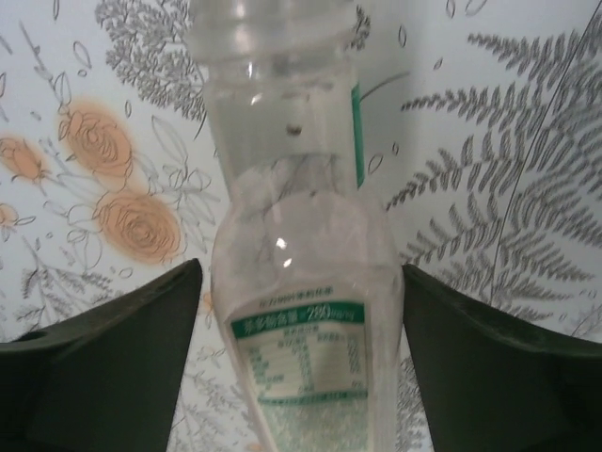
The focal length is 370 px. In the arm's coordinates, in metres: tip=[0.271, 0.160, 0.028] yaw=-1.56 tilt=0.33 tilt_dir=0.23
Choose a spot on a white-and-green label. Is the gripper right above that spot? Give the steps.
White-and-green label: at (299, 367)
Going straight down, the gripper lands at: (298, 272)
Offset right in the picture ≈ 0.004 m
Offset up in the picture ≈ -0.006 m
Picture right, in the arm's axes = (cos(yaw), sin(yaw)) = (cos(-1.56), sin(-1.56)) = (0.011, -1.000)
Picture up, in the arm's axes = (-sin(yaw), cos(yaw)) = (1.000, 0.011)
Move = offset right · picture right + offset up · picture up = 0.004 · (0.011, -1.000) + (-0.006) · (1.000, 0.011) = (-0.006, -0.004) m
New position = tip + move = (0.271, 0.160) + (-0.006, -0.004) = (0.265, 0.156) m
Length of the move = √((-0.006)² + (-0.004)²) = 0.007 m
Lined up (within 0.02 m)? 0.007 < 0.02, so yes
